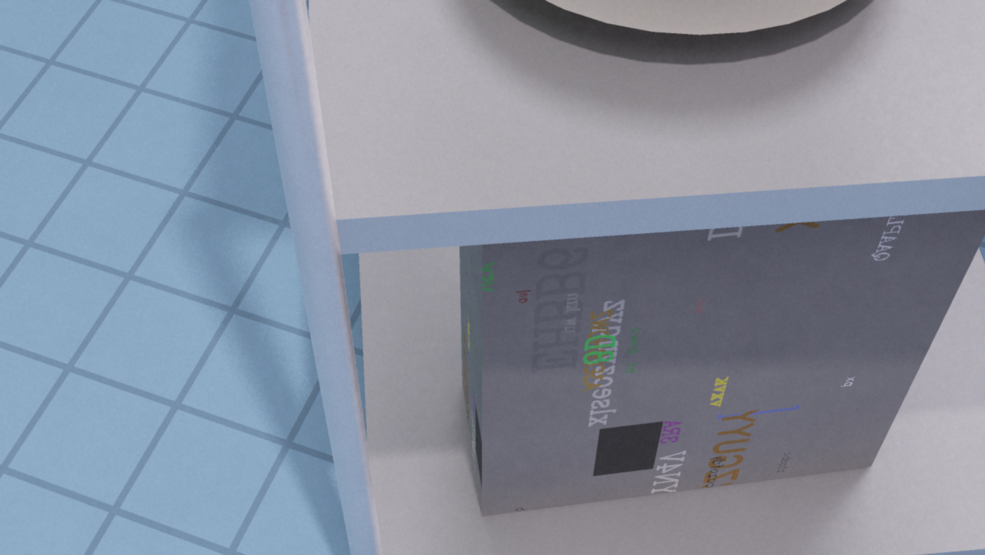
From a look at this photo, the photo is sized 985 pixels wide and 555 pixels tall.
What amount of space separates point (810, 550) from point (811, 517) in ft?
0.050

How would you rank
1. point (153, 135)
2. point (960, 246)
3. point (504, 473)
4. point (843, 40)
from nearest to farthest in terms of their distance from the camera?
point (843, 40) → point (960, 246) → point (504, 473) → point (153, 135)

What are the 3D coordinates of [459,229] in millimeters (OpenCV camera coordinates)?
(-9, -12, 358)

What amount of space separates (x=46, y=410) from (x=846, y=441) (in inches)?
13.88

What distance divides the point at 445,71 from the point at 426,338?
25.8 centimetres

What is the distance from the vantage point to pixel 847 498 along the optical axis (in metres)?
0.578

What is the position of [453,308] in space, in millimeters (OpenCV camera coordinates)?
(-18, 14, 634)

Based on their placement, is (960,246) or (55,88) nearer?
(960,246)

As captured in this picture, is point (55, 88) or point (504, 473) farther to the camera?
point (55, 88)

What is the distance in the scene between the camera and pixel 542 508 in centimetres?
57.4

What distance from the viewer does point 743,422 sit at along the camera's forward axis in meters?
0.537

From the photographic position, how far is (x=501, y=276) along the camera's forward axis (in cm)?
43.4

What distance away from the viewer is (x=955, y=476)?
1.917ft

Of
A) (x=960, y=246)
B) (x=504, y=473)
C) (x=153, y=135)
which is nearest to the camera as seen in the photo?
(x=960, y=246)

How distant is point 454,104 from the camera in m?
0.373

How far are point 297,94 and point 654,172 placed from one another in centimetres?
10.4

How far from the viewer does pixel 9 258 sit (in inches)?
26.25

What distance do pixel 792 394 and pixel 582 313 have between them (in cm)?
11.2

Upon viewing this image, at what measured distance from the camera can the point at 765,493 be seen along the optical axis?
579mm

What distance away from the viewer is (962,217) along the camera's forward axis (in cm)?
44.3

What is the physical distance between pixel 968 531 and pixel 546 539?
6.95 inches

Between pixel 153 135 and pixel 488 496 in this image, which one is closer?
pixel 488 496

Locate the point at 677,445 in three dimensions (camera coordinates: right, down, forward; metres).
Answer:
(0.074, 0.067, 0.545)
